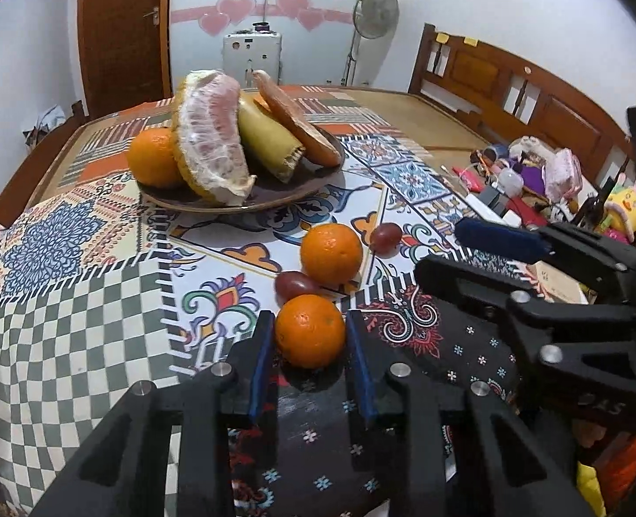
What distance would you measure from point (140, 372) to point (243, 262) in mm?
95

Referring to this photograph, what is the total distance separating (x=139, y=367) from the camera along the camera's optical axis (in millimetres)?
113

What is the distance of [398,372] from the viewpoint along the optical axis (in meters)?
0.077

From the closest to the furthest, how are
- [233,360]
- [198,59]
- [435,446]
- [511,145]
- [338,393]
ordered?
[435,446], [233,360], [338,393], [511,145], [198,59]

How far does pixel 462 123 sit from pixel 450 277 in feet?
4.893

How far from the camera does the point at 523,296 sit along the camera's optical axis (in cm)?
7.5

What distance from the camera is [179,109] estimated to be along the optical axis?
0.150 m

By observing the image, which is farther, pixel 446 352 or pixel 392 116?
pixel 392 116

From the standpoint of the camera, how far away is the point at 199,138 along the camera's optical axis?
0.517 ft

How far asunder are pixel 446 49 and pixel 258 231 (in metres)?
1.648

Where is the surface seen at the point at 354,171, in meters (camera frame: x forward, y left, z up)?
(0.266, -0.037, 0.090)

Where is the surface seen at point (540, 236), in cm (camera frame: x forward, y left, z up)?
(10.8, -12.0, 1.0)

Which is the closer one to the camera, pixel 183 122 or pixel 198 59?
pixel 183 122

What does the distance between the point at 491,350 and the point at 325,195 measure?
17.9 cm

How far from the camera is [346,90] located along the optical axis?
3.938 ft

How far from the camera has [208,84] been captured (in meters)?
0.165

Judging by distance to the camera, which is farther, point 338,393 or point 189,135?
point 189,135

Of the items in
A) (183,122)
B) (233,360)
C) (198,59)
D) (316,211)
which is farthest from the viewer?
(198,59)

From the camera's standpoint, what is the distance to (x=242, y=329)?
0.139 meters

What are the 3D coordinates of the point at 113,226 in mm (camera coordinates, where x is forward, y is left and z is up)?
(181, 174, 26)

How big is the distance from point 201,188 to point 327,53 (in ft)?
7.299

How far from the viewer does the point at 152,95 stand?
5.980ft

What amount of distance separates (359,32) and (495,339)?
1.892 meters
